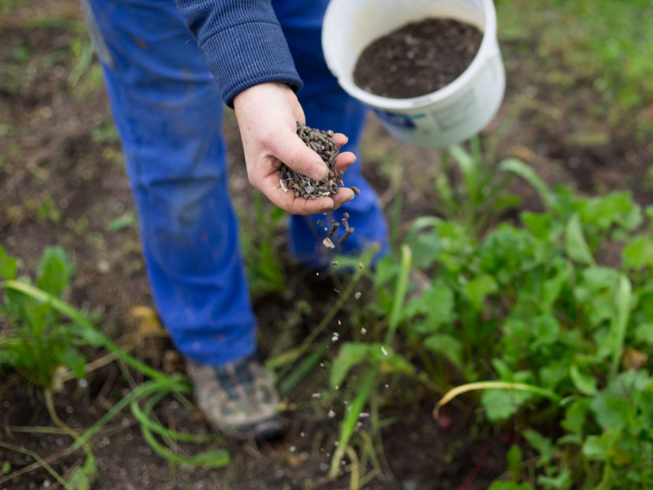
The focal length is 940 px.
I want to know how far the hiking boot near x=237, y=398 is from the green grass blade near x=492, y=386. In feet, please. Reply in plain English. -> It comes to 1.6 feet.
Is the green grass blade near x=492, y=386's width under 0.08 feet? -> yes
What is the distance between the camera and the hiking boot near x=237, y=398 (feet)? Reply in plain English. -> Estimated at 5.6 feet.
